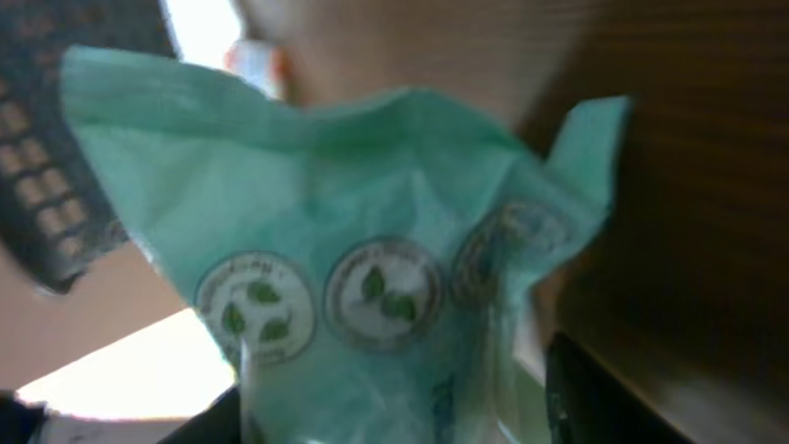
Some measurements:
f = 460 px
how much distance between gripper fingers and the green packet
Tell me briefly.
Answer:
About 4.2 cm.
